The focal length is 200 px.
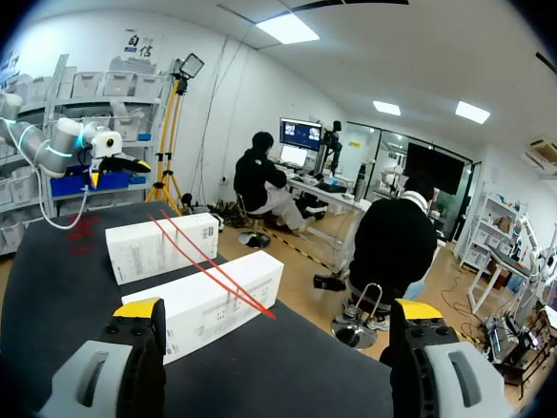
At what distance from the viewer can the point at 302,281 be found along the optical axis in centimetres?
174.6

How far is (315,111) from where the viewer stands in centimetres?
424.9

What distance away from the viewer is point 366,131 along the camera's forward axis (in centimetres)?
516.2

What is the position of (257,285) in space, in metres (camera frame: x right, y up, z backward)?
(-0.035, -0.129, -0.320)

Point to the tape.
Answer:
(219,281)

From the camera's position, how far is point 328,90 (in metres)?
3.905

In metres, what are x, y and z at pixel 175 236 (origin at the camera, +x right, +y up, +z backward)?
(-0.228, -0.059, -0.400)

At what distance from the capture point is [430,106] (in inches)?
98.54

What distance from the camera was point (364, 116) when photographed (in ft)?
16.790

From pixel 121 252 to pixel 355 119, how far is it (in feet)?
21.304

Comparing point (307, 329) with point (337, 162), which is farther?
point (337, 162)

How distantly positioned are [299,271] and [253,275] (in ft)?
5.448

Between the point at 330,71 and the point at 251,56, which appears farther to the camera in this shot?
the point at 330,71

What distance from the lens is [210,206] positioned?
285.7 centimetres

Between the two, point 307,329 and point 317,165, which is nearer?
point 307,329

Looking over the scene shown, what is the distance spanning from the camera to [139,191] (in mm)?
1973

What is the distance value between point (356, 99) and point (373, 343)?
4667mm

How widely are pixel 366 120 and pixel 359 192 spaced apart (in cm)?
478.0
